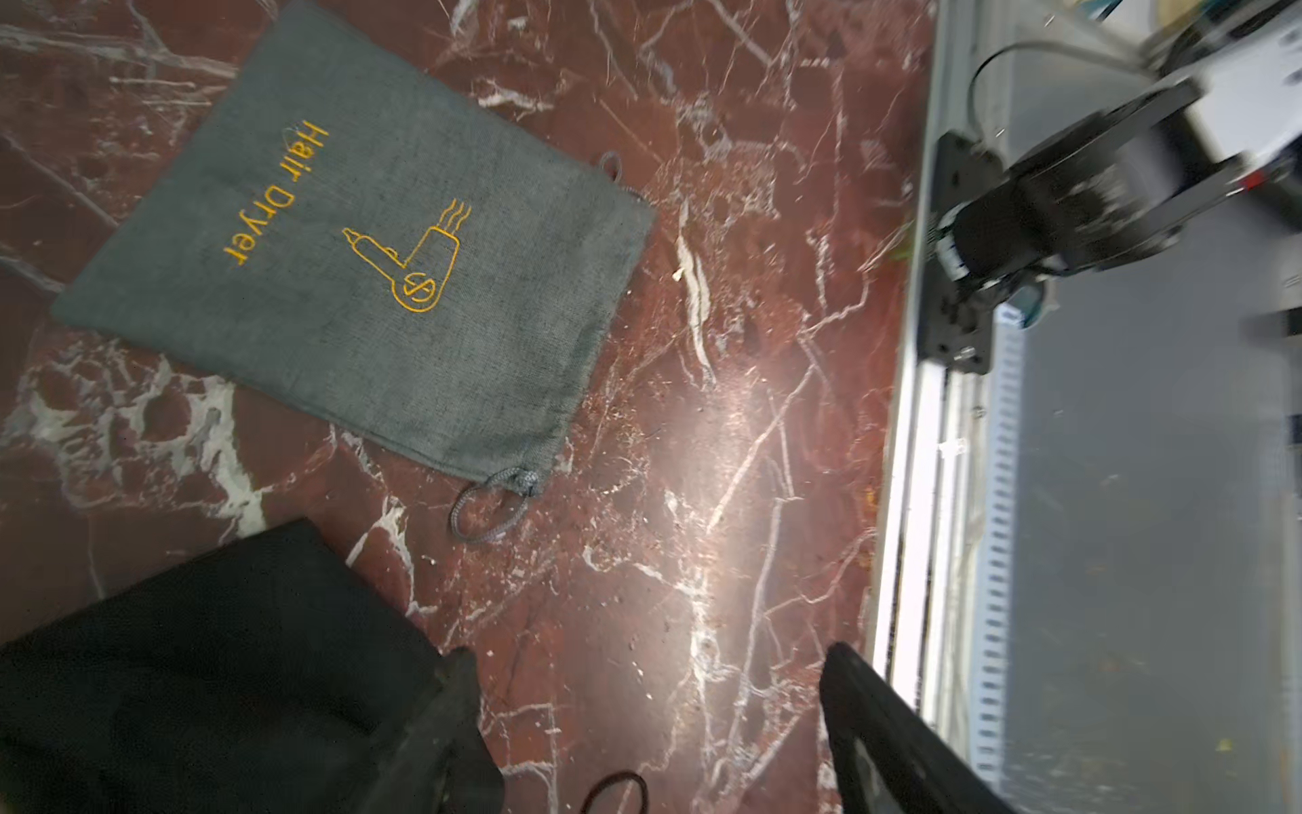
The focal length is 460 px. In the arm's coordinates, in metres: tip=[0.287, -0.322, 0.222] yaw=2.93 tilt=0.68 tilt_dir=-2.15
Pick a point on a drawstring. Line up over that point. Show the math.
Drawstring: at (526, 479)
Where the gripper would land: (560, 543)
Offset right in the picture ≈ -0.023 m
Offset up in the picture ≈ 0.038 m
Picture right, in the arm's axes = (cos(yaw), sin(yaw)) = (cos(2.93), sin(2.93)) = (-0.978, 0.210)
Picture up, in the arm's axes = (-sin(yaw), cos(yaw)) = (-0.210, -0.978)
Move = offset right × picture right + offset up × picture up = -0.023 × (-0.978, 0.210) + 0.038 × (-0.210, -0.978) = (0.015, -0.042) m
Goal = tip + move = (0.287, -0.322) + (0.015, -0.042) = (0.302, -0.364) m
Distance to move = √(0.015² + (-0.042)²) = 0.045 m
Already lined up (within 0.02 m)? 0.045 ≥ 0.02, so no
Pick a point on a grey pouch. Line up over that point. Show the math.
Grey pouch: at (368, 252)
Where the gripper would land: (560, 543)
Offset right in the picture ≈ -0.118 m
Offset up in the picture ≈ 0.163 m
Picture right, in the arm's axes = (cos(yaw), sin(yaw)) = (cos(2.93), sin(2.93)) = (-0.978, 0.210)
Picture up, in the arm's axes = (-sin(yaw), cos(yaw)) = (-0.210, -0.978)
Move = offset right × picture right + offset up × picture up = -0.118 × (-0.978, 0.210) + 0.163 × (-0.210, -0.978) = (0.081, -0.184) m
Goal = tip + move = (0.287, -0.322) + (0.081, -0.184) = (0.368, -0.506) m
Distance to move = √(0.081² + (-0.184)²) = 0.201 m
Already lined up (within 0.02 m)? 0.201 ≥ 0.02, so no
